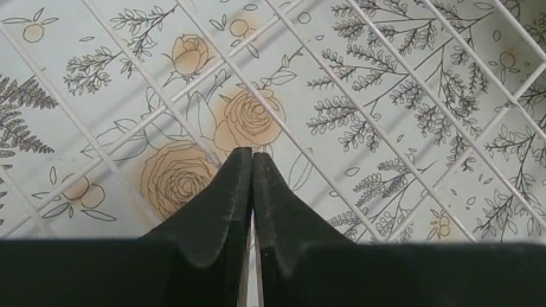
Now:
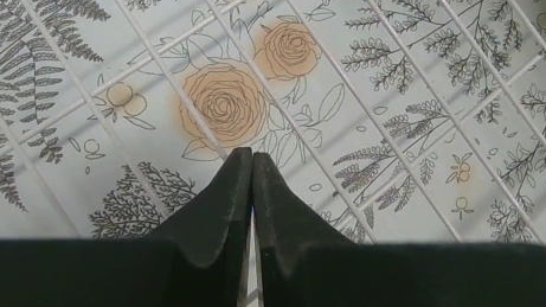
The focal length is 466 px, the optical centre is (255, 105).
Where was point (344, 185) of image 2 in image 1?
hidden
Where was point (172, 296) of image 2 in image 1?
on the gripper
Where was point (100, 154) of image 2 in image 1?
hidden
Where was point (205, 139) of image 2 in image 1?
hidden
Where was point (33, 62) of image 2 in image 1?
out of view
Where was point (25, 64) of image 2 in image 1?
out of view
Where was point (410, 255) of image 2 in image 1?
on the gripper
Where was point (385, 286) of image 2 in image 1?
on the gripper
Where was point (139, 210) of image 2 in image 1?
out of view
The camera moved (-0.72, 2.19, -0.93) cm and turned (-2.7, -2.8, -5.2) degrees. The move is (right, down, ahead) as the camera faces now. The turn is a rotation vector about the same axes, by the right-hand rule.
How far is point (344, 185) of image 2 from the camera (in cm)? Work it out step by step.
Match in image 1: hidden, so can't triangulate
Depth by eye: about 20.8 cm
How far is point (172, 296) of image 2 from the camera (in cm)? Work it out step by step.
Match in image 1: it moves with the camera, so can't triangulate
Depth by eye: about 3.4 cm
